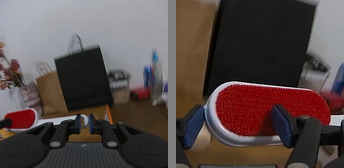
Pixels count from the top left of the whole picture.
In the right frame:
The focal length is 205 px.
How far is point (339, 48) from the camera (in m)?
0.709
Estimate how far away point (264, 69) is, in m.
0.541
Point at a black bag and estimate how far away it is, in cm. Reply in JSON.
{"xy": [262, 40], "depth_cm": 52.2}
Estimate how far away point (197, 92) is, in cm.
53.8
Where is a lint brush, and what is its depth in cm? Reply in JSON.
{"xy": [267, 111], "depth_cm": 14.8}
